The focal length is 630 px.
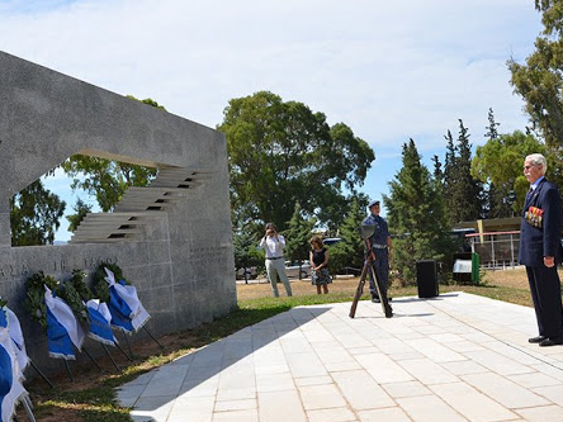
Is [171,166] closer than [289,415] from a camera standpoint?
No

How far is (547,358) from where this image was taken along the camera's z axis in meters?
5.93

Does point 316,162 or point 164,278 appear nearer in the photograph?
point 164,278

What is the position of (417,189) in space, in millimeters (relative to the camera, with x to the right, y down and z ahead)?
(3873, -611, 17966)

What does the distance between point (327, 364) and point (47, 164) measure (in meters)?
4.10

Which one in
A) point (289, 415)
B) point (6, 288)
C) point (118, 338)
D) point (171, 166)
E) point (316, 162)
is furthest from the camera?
point (316, 162)

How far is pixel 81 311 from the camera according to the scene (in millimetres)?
6893

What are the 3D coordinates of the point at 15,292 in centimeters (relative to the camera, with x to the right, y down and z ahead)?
(-272, 83, 650)

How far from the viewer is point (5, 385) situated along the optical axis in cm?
364

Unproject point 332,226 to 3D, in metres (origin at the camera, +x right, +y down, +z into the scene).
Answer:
(3.36, 1.00, 41.32)

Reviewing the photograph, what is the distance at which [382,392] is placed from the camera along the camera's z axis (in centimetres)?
516

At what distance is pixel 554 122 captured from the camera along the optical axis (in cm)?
2593

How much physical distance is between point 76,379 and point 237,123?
33471mm

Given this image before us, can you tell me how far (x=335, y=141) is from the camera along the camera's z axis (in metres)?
43.2

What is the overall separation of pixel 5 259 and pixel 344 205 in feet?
121

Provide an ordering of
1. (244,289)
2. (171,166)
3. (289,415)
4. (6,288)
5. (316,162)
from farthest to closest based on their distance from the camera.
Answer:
(316,162), (244,289), (171,166), (6,288), (289,415)

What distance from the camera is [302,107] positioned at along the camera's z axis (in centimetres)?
4073

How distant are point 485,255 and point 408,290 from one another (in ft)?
46.2

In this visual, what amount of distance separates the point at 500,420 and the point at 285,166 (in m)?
37.2

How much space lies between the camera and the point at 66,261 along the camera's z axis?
7457 mm

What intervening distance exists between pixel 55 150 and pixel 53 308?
2241 millimetres

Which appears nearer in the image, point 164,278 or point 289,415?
point 289,415

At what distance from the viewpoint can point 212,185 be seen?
11.6 m
